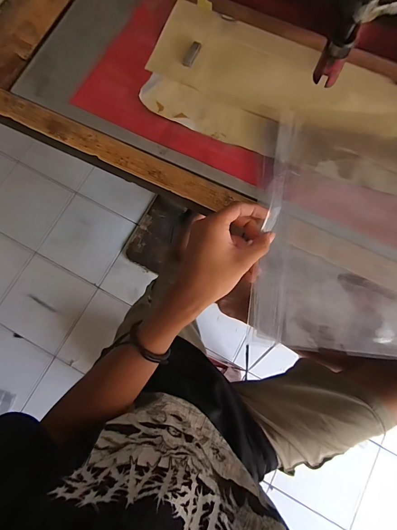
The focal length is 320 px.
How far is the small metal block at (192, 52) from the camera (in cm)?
42.5
